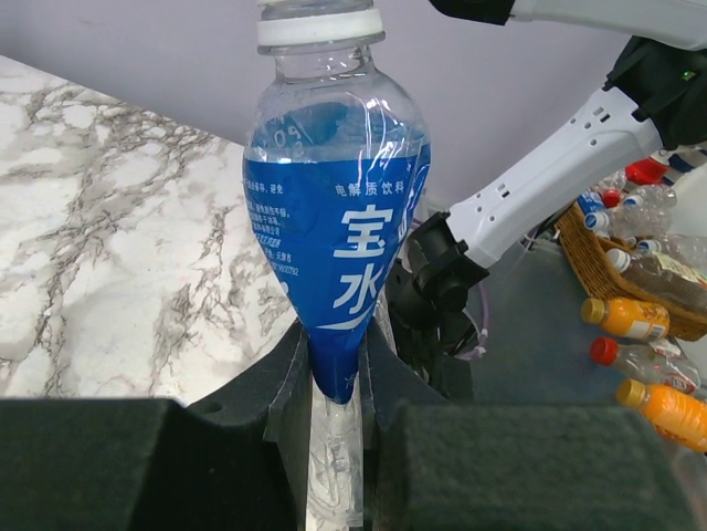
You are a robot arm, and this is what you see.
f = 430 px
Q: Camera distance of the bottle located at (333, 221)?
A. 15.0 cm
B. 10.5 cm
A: B
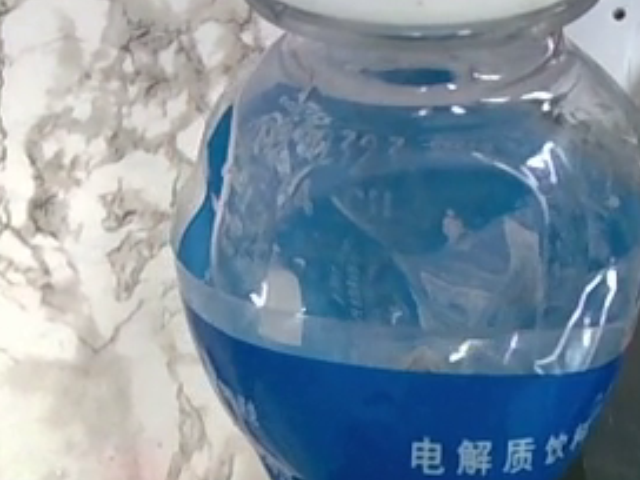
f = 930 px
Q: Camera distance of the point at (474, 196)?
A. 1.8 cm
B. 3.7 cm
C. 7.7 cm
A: C
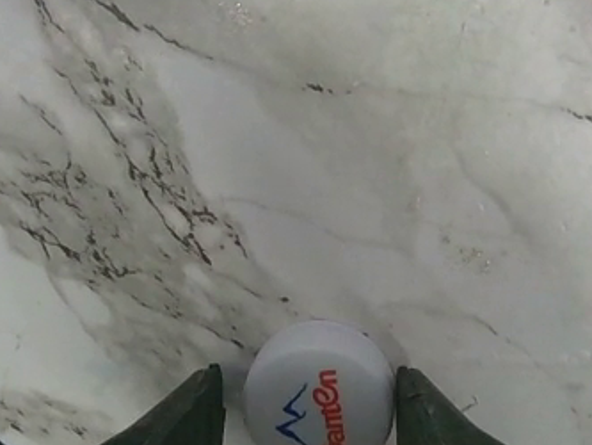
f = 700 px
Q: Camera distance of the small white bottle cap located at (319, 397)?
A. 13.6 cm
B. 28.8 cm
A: A
